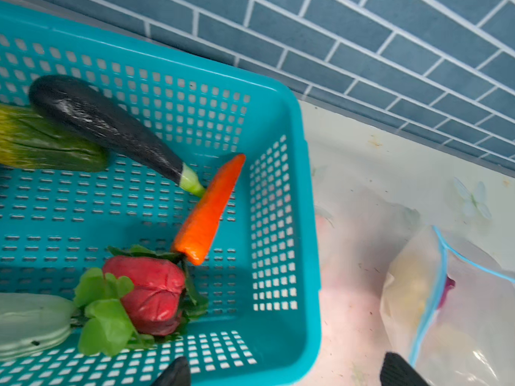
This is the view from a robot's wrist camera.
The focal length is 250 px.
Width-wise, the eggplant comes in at 3.6 cm.
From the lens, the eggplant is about 22.4 cm away.
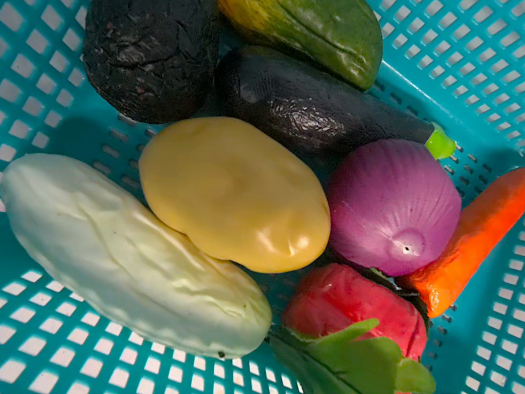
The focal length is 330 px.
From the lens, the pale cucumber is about 14.3 cm away.
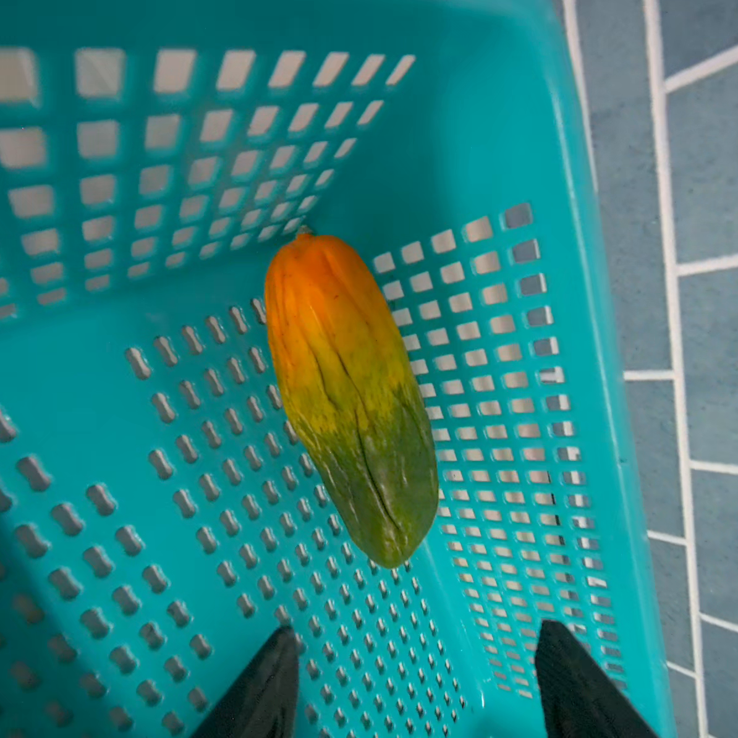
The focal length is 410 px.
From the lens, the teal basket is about 12.4 cm away.
